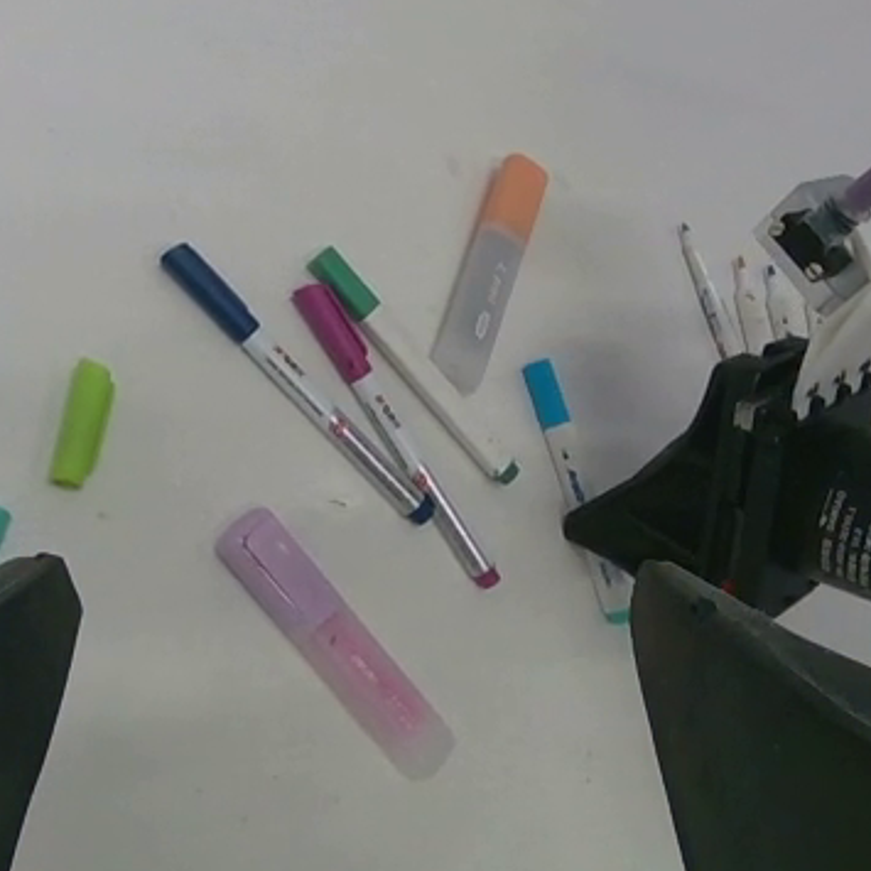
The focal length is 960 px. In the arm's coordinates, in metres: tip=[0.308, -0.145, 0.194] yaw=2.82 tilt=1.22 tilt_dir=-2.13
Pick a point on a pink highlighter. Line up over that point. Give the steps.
Pink highlighter: pixel (261, 553)
Where the gripper would land: (59, 647)
Offset right in the picture ≈ 0.060 m
Offset up in the picture ≈ 0.034 m
Picture right, in the arm's axes = (cos(yaw), sin(yaw)) = (cos(2.82), sin(2.82)) = (-0.949, 0.316)
Picture up, in the arm's axes = (-sin(yaw), cos(yaw)) = (-0.316, -0.949)
Move = offset right × picture right + offset up × picture up = 0.060 × (-0.949, 0.316) + 0.034 × (-0.316, -0.949) = (-0.068, -0.013) m
Target = tip + move = (0.308, -0.145) + (-0.068, -0.013) = (0.240, -0.158) m
Length of the move = √((-0.068)² + (-0.013)²) = 0.069 m
Lined up to begin with (within 0.02 m)? 0.069 ≥ 0.02, so no
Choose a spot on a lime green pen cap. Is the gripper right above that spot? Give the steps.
Lime green pen cap: pixel (92, 388)
Where the gripper would land: (59, 647)
Offset right in the picture ≈ 0.001 m
Offset up in the picture ≈ 0.083 m
Picture right, in the arm's axes = (cos(yaw), sin(yaw)) = (cos(2.82), sin(2.82)) = (-0.949, 0.316)
Picture up, in the arm's axes = (-sin(yaw), cos(yaw)) = (-0.316, -0.949)
Move = offset right × picture right + offset up × picture up = 0.001 × (-0.949, 0.316) + 0.083 × (-0.316, -0.949) = (-0.027, -0.078) m
Target = tip + move = (0.308, -0.145) + (-0.027, -0.078) = (0.281, -0.223) m
Length of the move = √((-0.027)² + (-0.078)²) = 0.083 m
Lined up (within 0.02 m)? 0.083 ≥ 0.02, so no
